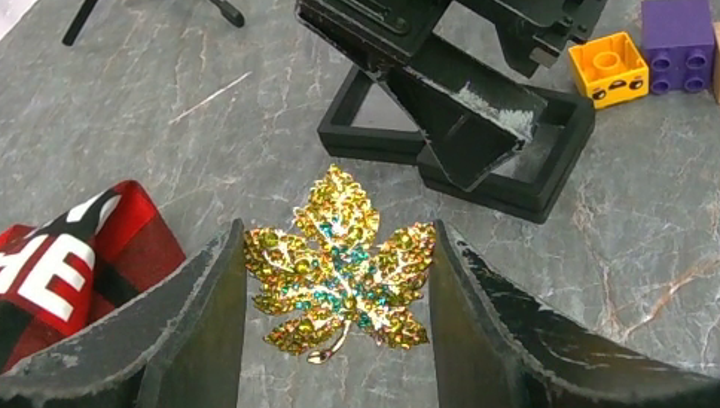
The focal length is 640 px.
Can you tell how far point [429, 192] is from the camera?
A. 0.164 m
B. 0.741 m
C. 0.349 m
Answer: C. 0.349 m
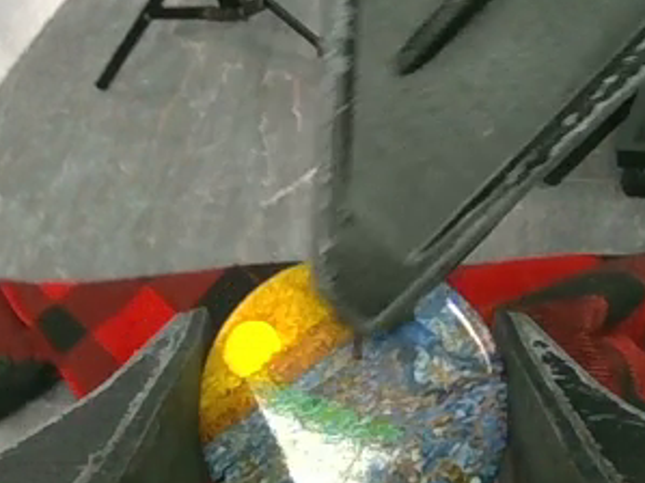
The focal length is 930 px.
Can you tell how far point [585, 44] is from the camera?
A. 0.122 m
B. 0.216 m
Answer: A. 0.122 m
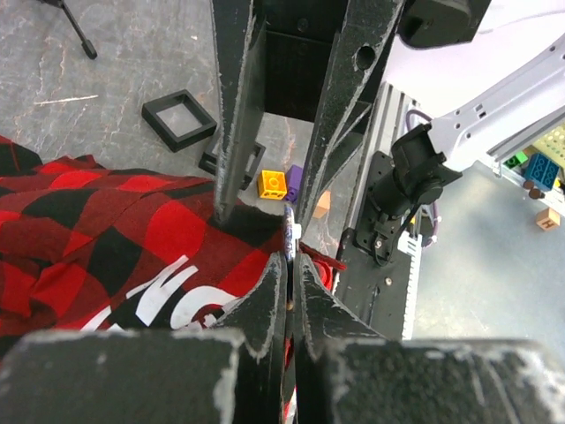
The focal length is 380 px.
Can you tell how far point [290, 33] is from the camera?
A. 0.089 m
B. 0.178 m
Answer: B. 0.178 m
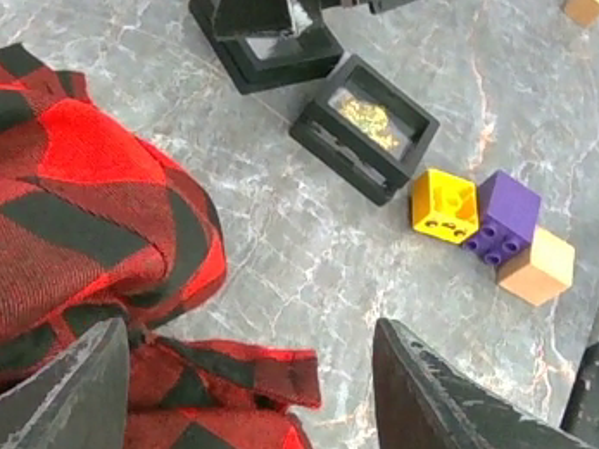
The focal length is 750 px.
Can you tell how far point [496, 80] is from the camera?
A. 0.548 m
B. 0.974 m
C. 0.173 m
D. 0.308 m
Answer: A. 0.548 m
